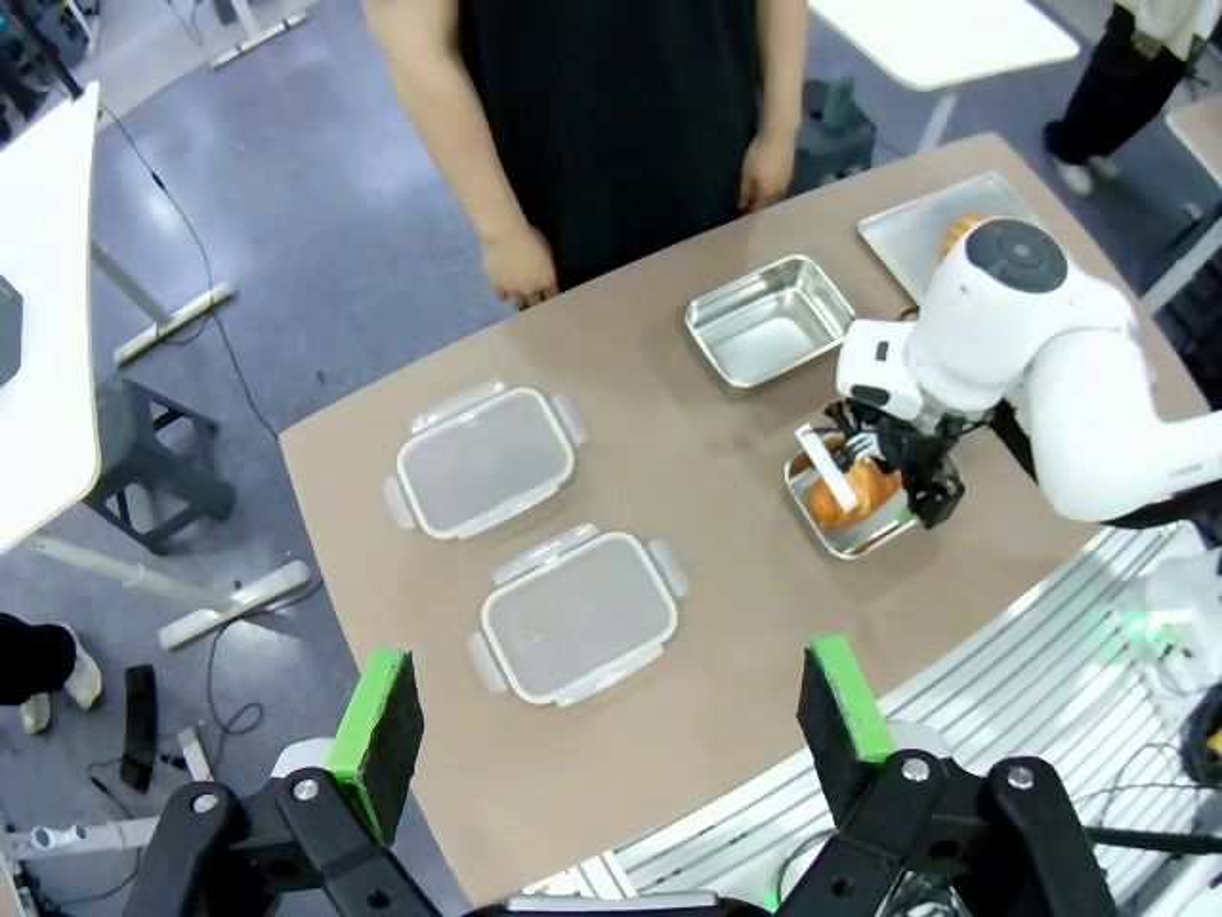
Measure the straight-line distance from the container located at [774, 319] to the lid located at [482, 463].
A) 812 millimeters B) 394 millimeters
B
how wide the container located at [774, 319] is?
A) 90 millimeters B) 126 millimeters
B
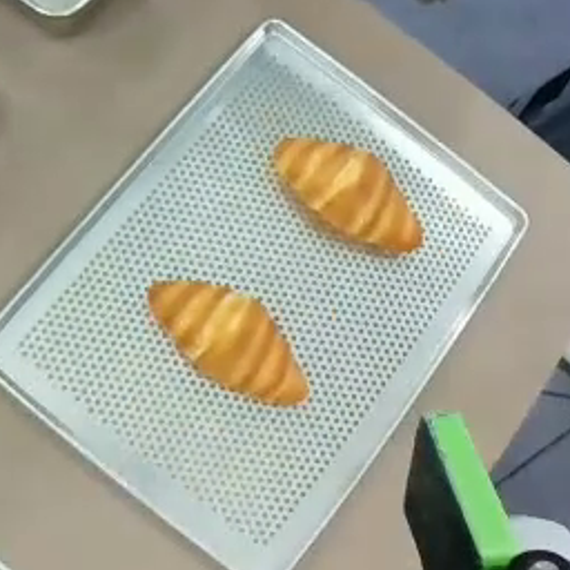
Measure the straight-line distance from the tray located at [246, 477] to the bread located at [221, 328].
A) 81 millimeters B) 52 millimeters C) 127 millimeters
C
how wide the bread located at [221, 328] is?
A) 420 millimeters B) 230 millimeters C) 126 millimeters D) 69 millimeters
D
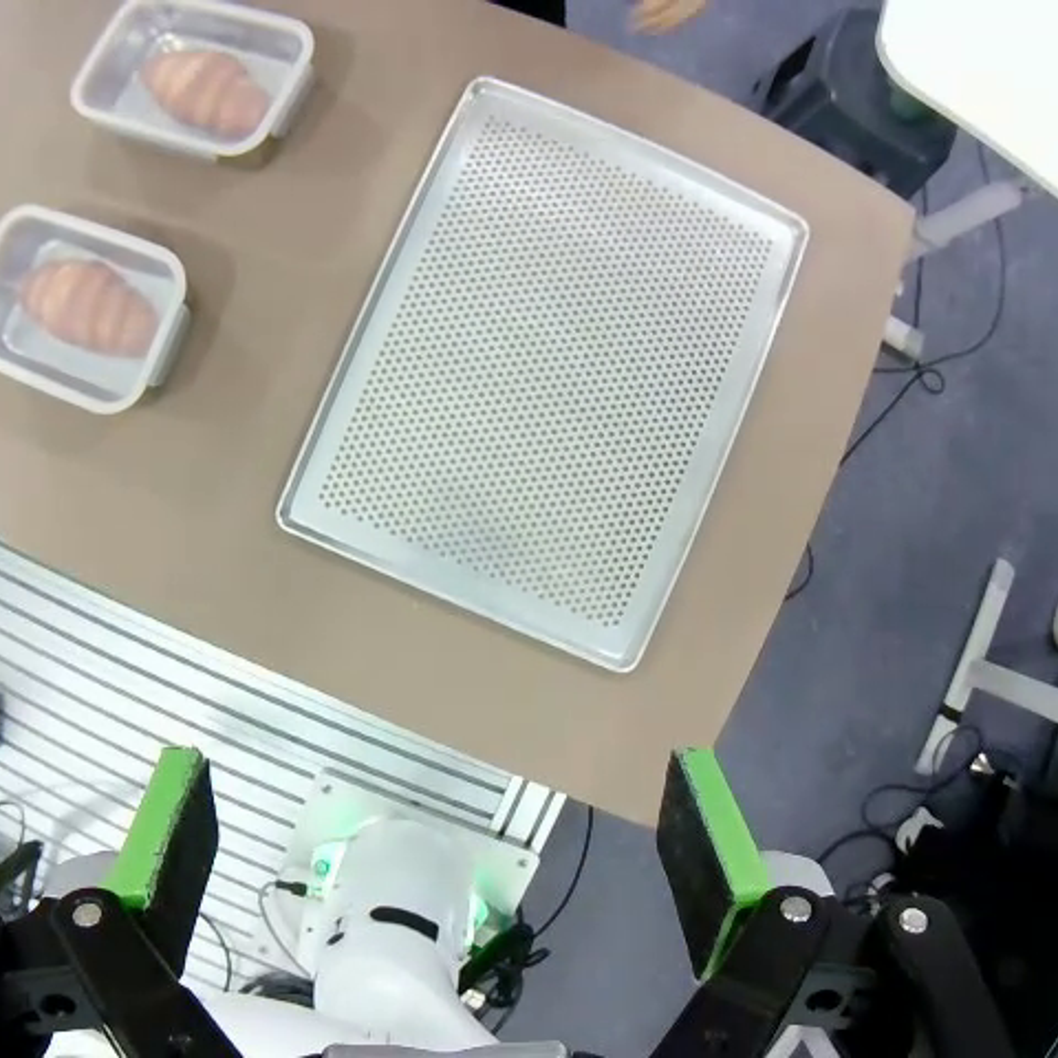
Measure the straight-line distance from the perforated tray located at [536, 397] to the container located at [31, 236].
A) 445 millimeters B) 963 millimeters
A
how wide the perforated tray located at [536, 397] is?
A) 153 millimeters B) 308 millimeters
B
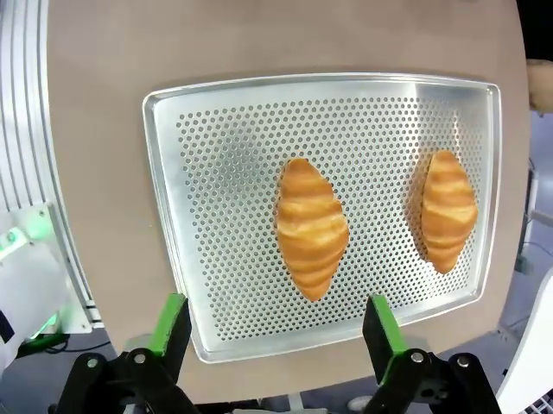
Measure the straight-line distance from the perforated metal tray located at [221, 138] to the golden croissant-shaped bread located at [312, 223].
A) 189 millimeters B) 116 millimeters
B
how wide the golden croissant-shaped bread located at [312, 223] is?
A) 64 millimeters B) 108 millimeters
A
